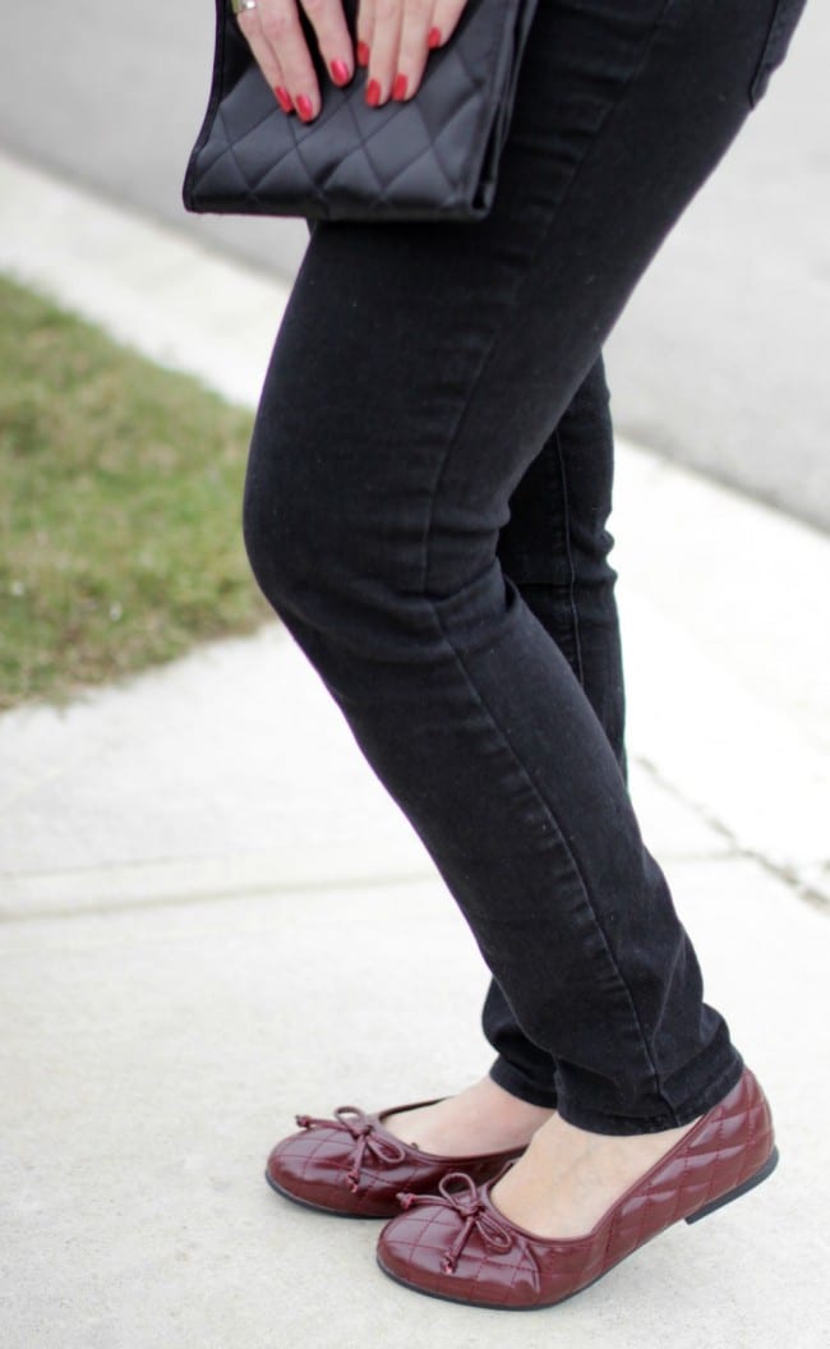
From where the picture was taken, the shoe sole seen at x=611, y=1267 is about 1.5 meters away.
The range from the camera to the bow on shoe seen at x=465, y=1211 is 1.5 meters.
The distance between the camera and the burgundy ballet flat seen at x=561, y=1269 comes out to 1.5 meters.
